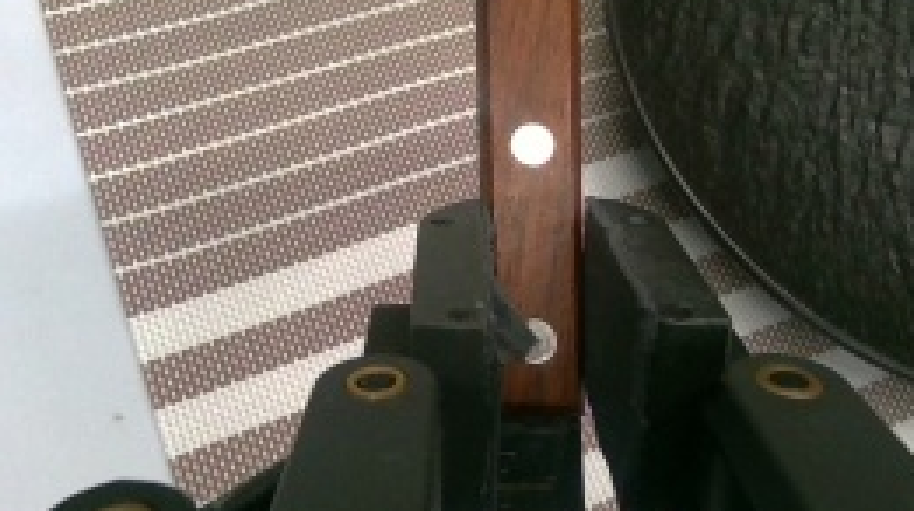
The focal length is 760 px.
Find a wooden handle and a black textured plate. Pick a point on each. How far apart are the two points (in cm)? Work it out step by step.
Wooden handle: pixel (537, 267), depth ~ 9.7 cm
Black textured plate: pixel (905, 1), depth ~ 21.7 cm
Difference across the image ~ 14.0 cm
Depth difference = 21.7 - 9.7 = 12.0 cm
Total distance = sqrt(difference across the image**2 + depth difference**2) = sqrt(14.0**2 + 12.0**2) = 18.4 cm
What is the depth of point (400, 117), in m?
0.20
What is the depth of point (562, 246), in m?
0.10
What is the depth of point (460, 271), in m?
0.09
